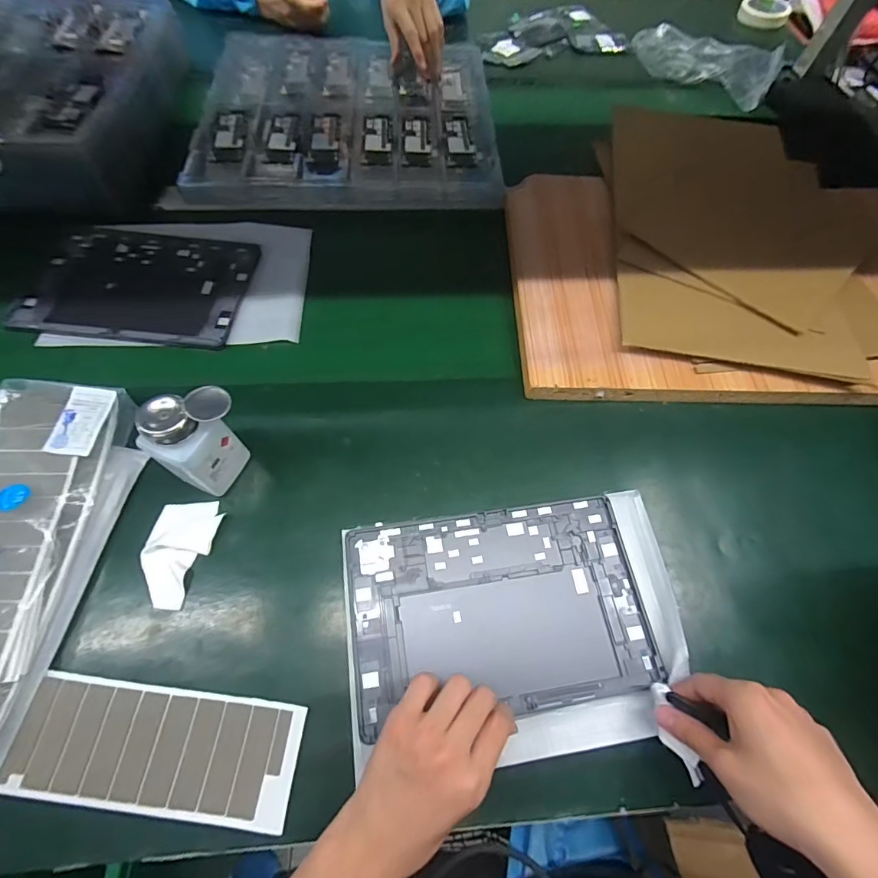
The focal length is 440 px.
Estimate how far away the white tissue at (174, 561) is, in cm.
39.6
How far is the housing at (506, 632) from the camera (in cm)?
39.1
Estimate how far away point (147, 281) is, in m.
0.533
